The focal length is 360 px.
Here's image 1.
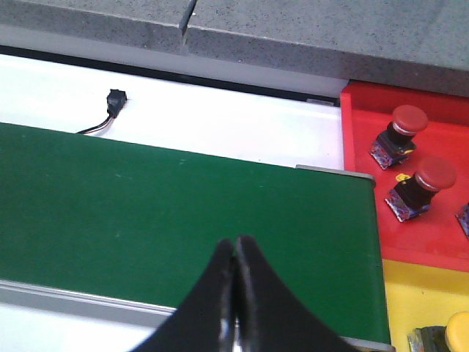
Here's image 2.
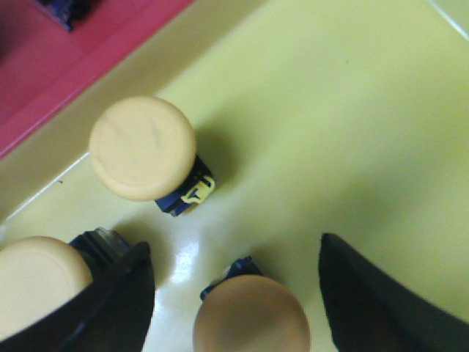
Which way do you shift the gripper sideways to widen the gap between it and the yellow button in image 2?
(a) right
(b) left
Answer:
(a)
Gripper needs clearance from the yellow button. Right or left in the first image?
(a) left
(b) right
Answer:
(a)
